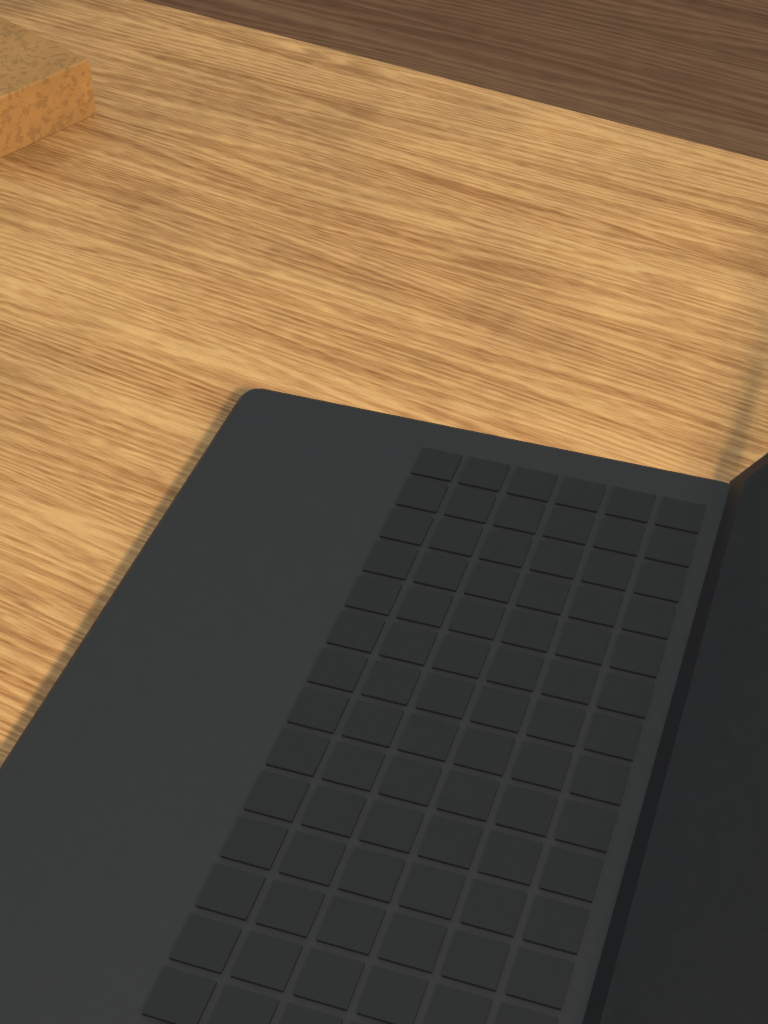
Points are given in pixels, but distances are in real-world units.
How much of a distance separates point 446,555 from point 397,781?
107 mm

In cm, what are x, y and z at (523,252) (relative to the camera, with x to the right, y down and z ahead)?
(6.5, -12.1, 78.7)

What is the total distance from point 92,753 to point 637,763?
17.5 centimetres

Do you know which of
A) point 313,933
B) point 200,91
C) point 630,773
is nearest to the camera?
point 313,933

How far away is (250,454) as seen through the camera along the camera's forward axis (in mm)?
658

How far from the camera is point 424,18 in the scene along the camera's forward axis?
234.0cm

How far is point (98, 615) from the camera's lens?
60.9 centimetres

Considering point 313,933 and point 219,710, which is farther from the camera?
point 219,710

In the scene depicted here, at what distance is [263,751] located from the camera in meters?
0.545

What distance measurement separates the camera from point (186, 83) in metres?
0.913

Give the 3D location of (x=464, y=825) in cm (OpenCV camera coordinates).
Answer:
(2.5, 9.7, 52.1)

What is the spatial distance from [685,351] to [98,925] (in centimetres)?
36.9

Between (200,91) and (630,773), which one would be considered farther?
(200,91)

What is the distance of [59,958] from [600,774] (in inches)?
6.91

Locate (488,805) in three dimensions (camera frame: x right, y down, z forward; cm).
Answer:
(3.3, 9.2, 52.7)

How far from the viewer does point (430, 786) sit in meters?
0.533

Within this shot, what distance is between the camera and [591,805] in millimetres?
527

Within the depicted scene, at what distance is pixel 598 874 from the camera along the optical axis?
0.507m

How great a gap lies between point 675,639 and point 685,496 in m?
0.076

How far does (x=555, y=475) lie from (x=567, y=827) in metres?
0.168

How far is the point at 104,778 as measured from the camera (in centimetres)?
53.7

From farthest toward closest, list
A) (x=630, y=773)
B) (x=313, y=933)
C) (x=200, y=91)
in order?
(x=200, y=91) → (x=630, y=773) → (x=313, y=933)

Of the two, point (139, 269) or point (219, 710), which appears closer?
point (219, 710)
